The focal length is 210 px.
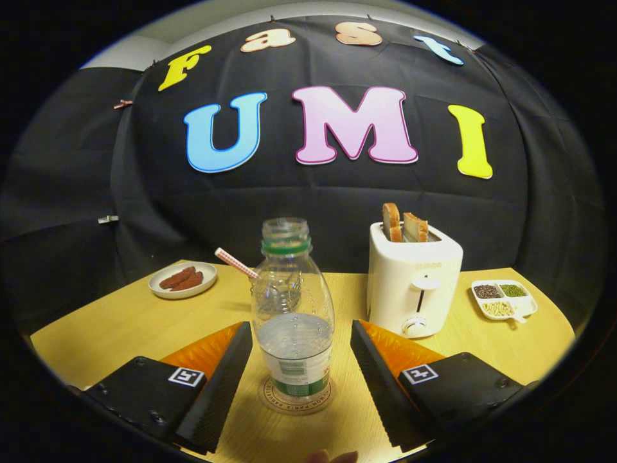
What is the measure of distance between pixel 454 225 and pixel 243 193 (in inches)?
24.92

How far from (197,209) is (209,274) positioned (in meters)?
0.294

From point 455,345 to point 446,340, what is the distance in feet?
0.064

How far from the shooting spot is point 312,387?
12.5 centimetres

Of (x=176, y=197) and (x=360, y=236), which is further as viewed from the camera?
(x=176, y=197)

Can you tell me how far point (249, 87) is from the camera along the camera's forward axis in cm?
52.3

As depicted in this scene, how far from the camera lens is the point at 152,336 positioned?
0.809 feet

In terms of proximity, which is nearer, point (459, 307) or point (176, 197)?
point (459, 307)

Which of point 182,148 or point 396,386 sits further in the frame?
point 182,148

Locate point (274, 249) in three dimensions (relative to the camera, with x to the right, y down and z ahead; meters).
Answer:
(-0.019, 0.012, 0.116)

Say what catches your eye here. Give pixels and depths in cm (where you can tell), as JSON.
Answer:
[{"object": "bench", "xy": [110, 328]}, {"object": "striped straw", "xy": [236, 263]}, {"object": "coaster", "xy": [297, 400]}, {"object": "bottle", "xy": [294, 314], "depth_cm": 11.3}]

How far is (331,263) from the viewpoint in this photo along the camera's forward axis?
0.596m

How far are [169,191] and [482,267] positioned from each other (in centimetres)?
116.1

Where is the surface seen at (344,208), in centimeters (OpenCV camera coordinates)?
(9.6, -7.2, 55.0)

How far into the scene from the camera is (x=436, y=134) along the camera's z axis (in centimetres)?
45.4

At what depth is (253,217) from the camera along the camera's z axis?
0.617 meters

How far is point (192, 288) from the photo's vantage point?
1.322 feet

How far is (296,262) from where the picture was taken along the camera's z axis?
119 mm
